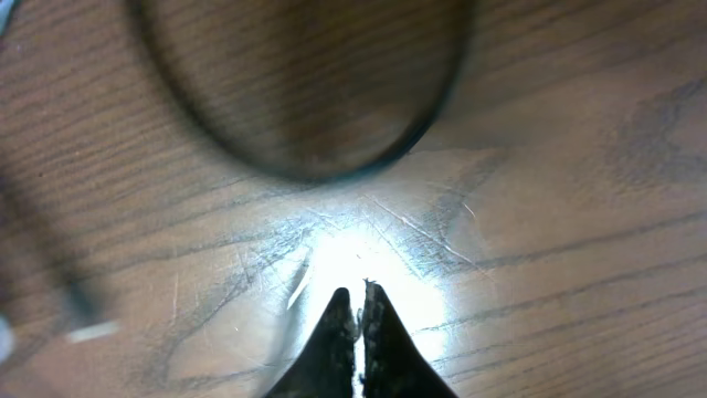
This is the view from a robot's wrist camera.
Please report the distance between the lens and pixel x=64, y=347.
16.1cm
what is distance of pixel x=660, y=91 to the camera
13.6cm
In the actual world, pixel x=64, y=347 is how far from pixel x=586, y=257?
23.4cm
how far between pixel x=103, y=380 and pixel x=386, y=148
16.8cm
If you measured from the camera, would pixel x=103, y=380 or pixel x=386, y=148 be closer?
pixel x=386, y=148
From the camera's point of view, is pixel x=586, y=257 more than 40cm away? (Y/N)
N
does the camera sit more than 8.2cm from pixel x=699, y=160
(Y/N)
Y
